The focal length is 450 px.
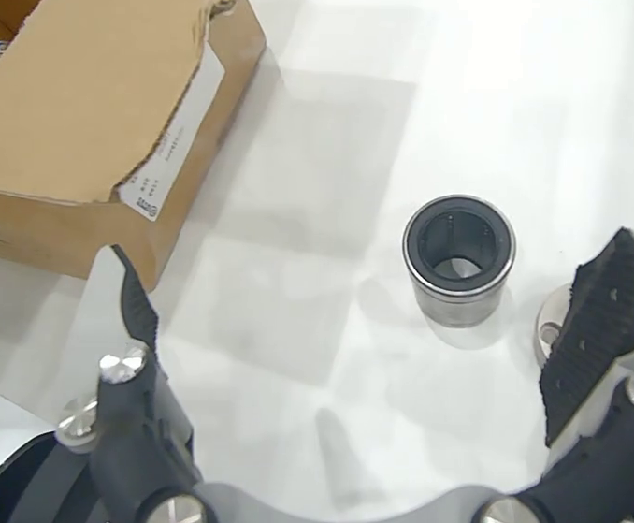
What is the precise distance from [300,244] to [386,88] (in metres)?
0.14

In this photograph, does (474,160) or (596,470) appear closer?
(596,470)

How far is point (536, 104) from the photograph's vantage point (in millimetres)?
291

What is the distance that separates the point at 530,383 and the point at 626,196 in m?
0.13

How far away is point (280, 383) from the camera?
10.88 inches

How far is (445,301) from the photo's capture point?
20.6cm

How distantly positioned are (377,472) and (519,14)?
1.120 ft

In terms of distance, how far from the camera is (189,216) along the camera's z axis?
33.8 centimetres

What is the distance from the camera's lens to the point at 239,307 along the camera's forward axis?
30.1 centimetres

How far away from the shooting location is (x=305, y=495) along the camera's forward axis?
9.87 inches

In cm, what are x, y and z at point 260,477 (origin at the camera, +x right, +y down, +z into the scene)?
(-3.4, 12.2, 26.0)

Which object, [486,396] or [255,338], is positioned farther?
[255,338]

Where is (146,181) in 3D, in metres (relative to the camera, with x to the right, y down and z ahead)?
(-0.109, -0.048, 0.286)

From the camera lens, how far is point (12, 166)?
16.2 cm

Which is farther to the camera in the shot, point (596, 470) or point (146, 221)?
point (146, 221)

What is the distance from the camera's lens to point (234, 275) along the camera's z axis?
31.1 centimetres

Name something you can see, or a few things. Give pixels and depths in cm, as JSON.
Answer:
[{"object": "sleeve", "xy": [460, 294], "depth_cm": 19.4}]

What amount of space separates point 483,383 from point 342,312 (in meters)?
0.09
